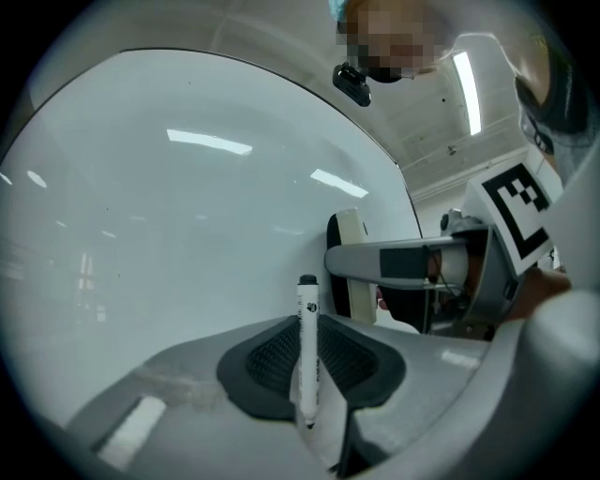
The distance between the lens and pixel 255,160 is 15.6 cm.
Between pixel 421,219 and pixel 235,320, the object deeper in the scene is pixel 421,219.
The distance between the lens and pixel 424,280 is 7.3 cm.
Of pixel 322,139 and pixel 392,131, the one in front from the camera's view is pixel 322,139.
The vector from pixel 392,131 to pixel 255,154 has a length of 304.7 cm.
Measured from the camera, pixel 255,154 is 15.7 cm away.
